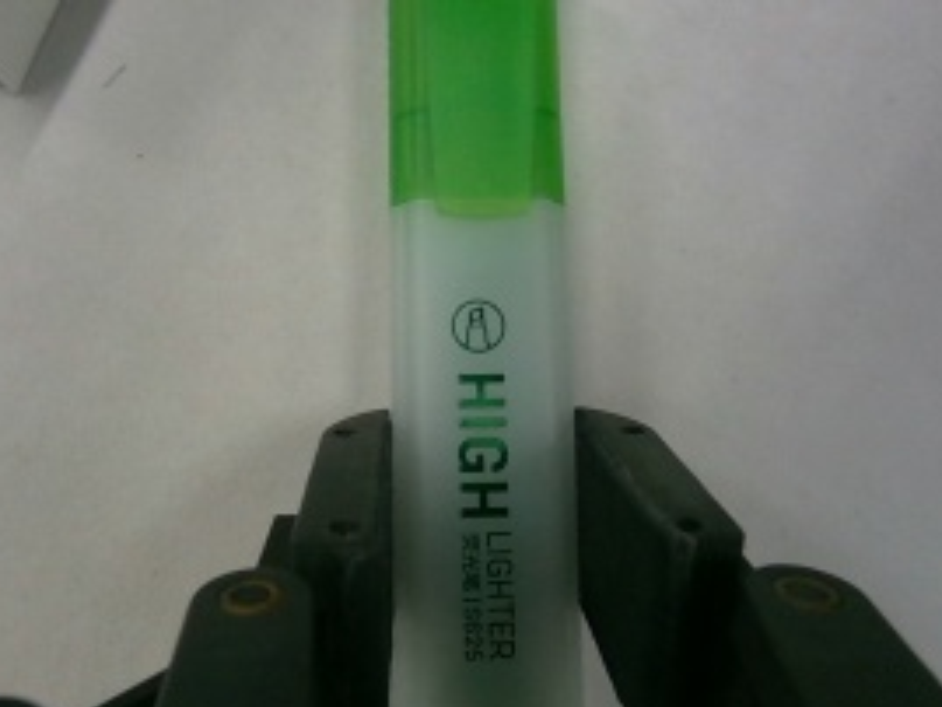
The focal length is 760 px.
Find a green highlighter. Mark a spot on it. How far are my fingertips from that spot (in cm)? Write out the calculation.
Where the fingertips would meet: pixel (484, 470), depth: about 11.4 cm
Green highlighter: pixel (485, 694), depth: about 8.4 cm
Forward = object depth - fingertip depth = 8.4 - 11.4 = -3.0 cm
Right of the fingertips: about -0.2 cm
Down from the fingertips: about 2.3 cm
Straight-line distance = sqrt(forward^2 + right^2 + down^2) = sqrt((-3.0)^2 + (-0.2)^2 + 2.3^2) = 3.8 cm
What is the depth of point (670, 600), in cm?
7.0
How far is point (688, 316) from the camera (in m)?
0.11
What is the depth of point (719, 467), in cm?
11.3
